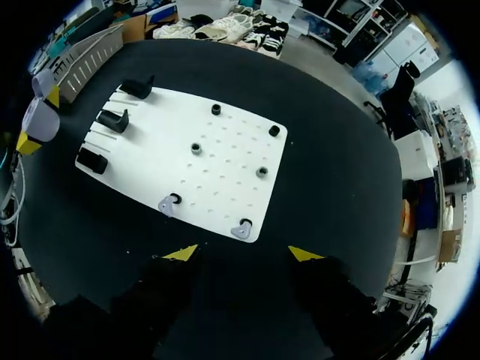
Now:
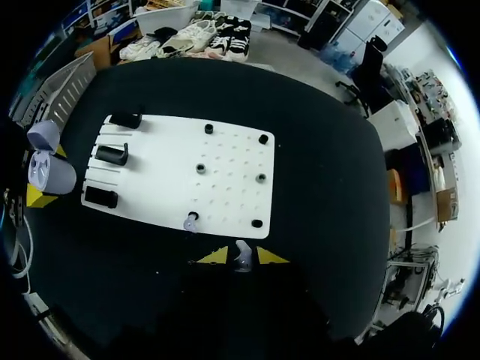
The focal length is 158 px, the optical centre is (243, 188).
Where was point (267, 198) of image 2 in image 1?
[264, 196]
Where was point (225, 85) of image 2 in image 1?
[245, 71]
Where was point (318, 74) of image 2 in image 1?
[348, 91]
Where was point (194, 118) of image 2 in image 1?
[204, 97]
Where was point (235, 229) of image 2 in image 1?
[218, 224]
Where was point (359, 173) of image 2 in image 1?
[374, 194]
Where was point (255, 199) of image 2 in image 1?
[250, 195]
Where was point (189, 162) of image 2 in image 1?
[186, 140]
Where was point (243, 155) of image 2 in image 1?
[247, 144]
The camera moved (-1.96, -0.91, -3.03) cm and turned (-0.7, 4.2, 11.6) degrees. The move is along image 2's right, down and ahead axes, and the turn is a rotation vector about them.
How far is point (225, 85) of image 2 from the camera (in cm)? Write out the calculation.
Match in image 1: (245, 71)
Lens distortion: too large to triangulate
Depth by eye ~ 24.9 cm
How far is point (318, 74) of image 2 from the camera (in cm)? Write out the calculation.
Match in image 1: (348, 91)
Lens distortion: too large to triangulate
Depth by eye ~ 155.3 cm
